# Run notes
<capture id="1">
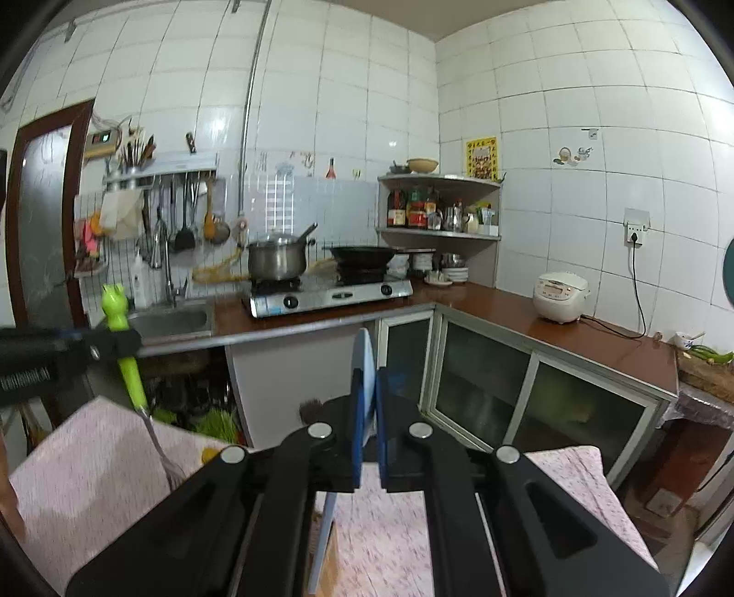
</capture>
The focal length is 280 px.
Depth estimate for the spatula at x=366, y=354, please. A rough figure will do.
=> 0.1 m
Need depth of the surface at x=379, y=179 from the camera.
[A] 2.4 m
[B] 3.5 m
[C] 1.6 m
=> C
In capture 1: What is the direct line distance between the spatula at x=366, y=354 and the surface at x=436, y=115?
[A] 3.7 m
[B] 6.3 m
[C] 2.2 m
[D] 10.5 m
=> C
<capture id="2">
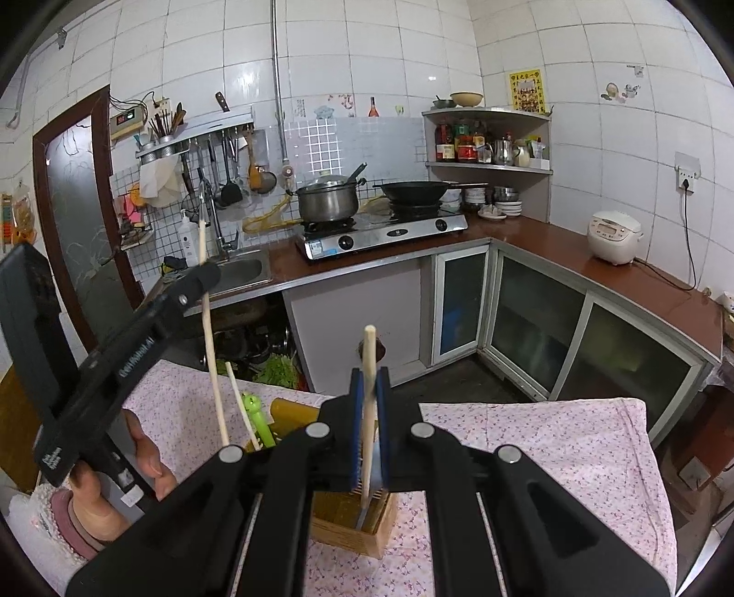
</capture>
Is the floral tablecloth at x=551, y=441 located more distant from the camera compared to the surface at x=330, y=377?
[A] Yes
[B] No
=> B
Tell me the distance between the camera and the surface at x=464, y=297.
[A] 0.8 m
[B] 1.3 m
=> B
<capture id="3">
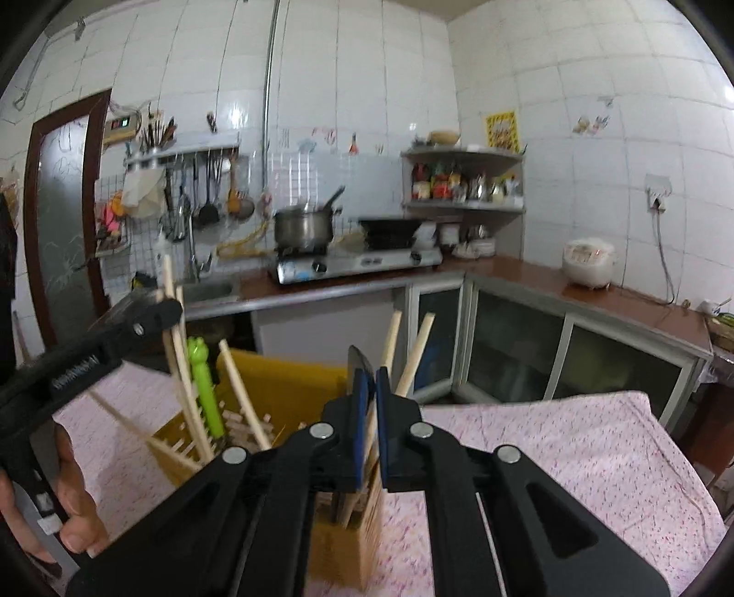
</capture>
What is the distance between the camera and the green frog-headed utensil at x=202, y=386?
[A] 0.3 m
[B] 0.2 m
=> B
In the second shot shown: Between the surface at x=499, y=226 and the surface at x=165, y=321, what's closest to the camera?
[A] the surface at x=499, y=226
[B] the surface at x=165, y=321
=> B
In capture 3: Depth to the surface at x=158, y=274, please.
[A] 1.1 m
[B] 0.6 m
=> A
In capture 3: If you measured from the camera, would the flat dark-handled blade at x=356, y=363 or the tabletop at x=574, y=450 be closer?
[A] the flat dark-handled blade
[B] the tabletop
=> A
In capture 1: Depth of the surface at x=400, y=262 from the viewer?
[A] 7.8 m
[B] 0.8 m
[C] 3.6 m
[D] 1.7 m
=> D
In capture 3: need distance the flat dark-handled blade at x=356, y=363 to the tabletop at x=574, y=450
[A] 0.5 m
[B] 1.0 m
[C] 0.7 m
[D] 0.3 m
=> D
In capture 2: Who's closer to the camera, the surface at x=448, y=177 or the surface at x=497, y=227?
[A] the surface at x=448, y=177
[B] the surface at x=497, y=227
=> B
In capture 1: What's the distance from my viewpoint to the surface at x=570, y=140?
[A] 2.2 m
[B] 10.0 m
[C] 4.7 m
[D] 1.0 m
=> D
